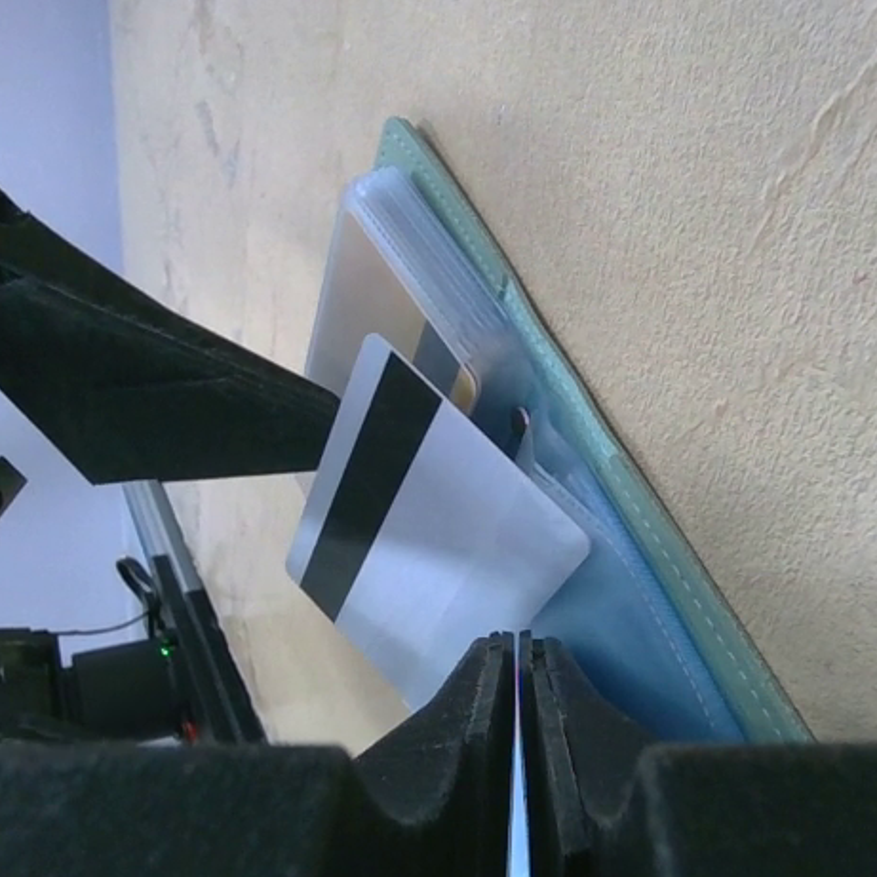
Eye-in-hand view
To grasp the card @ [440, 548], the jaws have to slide left.
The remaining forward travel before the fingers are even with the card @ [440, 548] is 2 cm.
